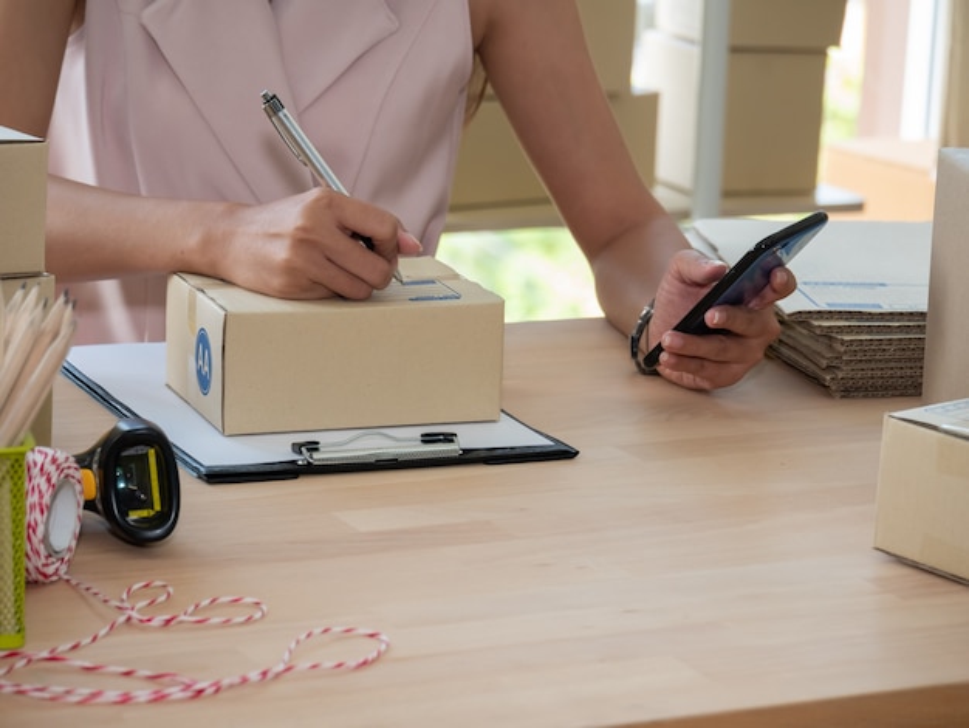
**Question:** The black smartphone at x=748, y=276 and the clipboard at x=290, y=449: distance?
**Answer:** Around 1.1 ft

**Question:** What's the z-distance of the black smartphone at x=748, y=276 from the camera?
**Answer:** Around 5.0 ft

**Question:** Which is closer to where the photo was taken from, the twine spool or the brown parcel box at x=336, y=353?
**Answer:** The twine spool

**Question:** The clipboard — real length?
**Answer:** Around 1.0 ft

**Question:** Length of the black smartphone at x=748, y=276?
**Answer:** Around 0.5 ft

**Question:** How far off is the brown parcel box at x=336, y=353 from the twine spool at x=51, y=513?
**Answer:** Around 0.8 ft

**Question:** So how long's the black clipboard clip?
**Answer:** Around 0.3 ft

